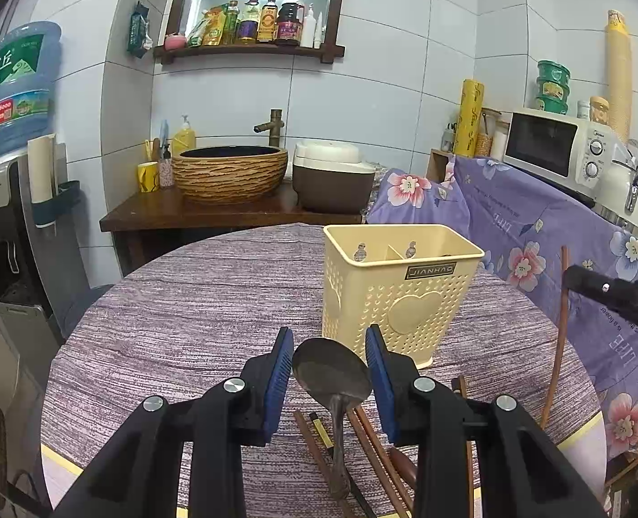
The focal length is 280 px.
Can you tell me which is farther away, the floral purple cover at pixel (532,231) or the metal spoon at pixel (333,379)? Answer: The floral purple cover.
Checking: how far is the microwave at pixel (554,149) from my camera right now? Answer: 24.1 inches.
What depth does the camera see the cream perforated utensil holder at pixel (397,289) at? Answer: 8.5 inches.
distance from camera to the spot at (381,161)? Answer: 47.3 inches.
